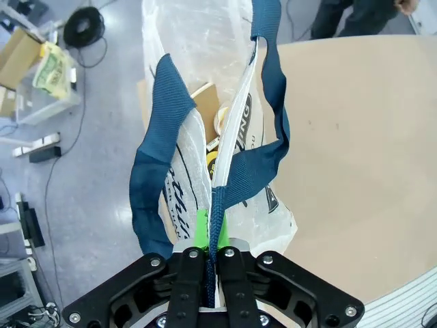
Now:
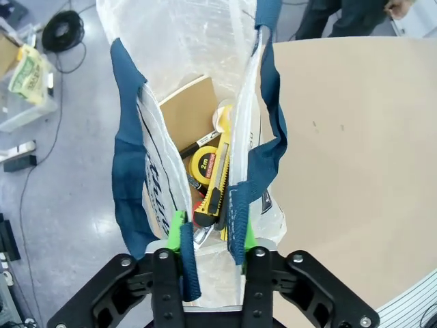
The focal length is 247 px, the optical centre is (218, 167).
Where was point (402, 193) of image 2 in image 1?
[402, 190]
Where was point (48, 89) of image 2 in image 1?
[71, 84]
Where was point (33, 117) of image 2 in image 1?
[57, 111]
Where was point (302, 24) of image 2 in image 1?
[318, 18]
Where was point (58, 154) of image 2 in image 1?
[82, 145]
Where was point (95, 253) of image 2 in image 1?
[116, 240]
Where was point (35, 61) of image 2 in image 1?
[57, 58]
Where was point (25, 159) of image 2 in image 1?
[50, 150]
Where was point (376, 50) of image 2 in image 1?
[380, 49]
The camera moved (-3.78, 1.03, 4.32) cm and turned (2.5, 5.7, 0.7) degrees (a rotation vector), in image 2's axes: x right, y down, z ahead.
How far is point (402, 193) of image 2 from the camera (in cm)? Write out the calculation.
In image 1: (402, 190)
Lens distortion: too large to triangulate
Estimated depth ≈ 41.8 cm
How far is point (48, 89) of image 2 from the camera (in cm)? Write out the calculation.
In image 1: (71, 84)
Lens distortion: too large to triangulate
Estimated depth ≈ 121.8 cm
